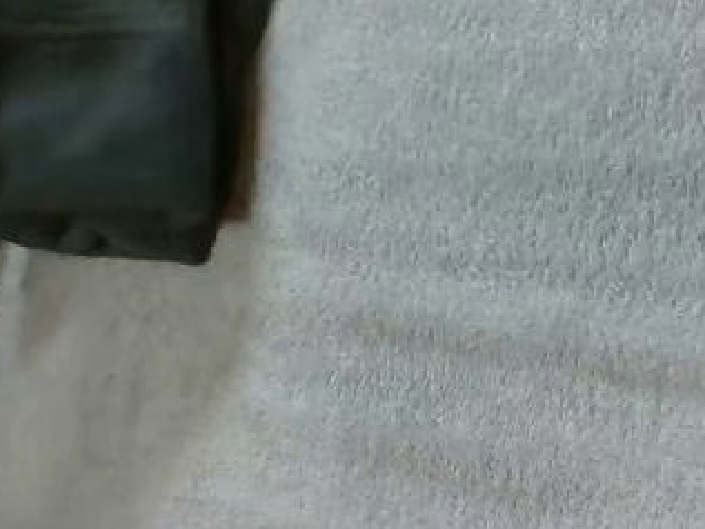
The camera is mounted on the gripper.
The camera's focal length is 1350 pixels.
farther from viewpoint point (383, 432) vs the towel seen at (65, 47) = towel seen at (65, 47)
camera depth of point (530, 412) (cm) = 46.0
